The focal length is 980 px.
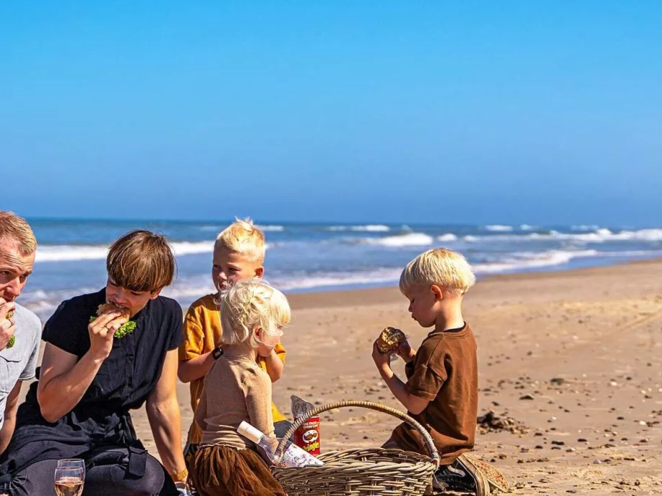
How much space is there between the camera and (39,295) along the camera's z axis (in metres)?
19.0

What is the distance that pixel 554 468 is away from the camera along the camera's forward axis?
6.66 metres

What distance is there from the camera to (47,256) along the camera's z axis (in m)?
38.3

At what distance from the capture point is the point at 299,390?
32.5 ft

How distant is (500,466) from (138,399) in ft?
8.57

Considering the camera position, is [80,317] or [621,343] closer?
[80,317]

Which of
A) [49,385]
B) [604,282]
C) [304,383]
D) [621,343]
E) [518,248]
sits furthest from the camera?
[518,248]

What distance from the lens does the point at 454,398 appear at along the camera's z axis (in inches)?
233

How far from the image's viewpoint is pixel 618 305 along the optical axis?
696 inches

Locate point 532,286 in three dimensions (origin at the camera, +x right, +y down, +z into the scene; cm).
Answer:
(503, 96, 2424)

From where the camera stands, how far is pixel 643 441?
7429mm

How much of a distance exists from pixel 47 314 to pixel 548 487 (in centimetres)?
1162

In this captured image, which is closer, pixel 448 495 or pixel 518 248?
pixel 448 495

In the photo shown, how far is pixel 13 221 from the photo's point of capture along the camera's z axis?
4.81 meters

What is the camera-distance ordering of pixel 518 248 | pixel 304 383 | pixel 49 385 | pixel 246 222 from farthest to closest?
pixel 518 248 → pixel 304 383 → pixel 246 222 → pixel 49 385

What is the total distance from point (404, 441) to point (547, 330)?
28.4 ft

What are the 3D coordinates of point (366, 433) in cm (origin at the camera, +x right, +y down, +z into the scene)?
(29, 154, 805)

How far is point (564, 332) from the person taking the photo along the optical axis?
45.3 feet

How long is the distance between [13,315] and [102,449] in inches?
51.0

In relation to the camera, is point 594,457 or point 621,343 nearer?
point 594,457

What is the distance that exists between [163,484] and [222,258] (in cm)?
145

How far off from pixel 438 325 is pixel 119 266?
1975mm

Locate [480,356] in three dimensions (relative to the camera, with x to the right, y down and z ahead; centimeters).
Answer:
(189, 137, 1221)
